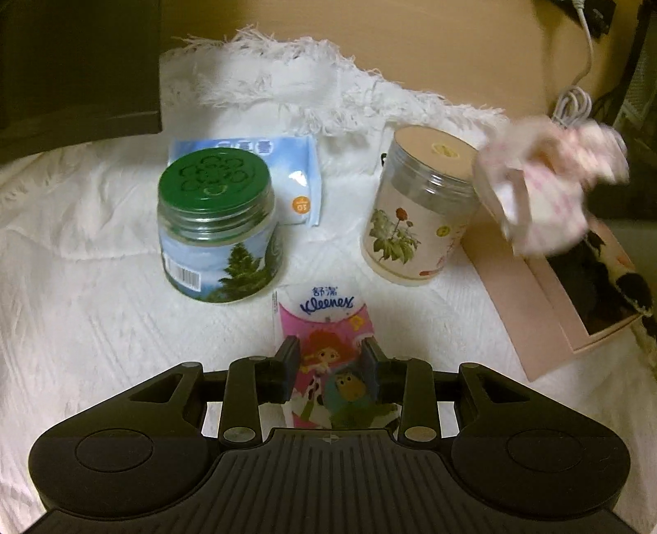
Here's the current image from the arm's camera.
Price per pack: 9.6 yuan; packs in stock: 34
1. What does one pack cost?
9.6 yuan
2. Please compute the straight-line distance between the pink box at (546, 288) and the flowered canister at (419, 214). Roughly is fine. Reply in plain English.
roughly 112 mm
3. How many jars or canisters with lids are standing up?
Two
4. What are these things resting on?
They are on a white cloth with a frayed edge, spread over a tan surface.
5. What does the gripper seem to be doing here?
It seems to be picking up a pink Kleenex tissue packet.
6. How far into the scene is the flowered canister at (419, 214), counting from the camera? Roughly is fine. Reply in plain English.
Its depth is about 187 mm.
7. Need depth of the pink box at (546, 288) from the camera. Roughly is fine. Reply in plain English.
It's 183 mm away.
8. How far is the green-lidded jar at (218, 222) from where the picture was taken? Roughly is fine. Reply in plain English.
Around 148 mm.
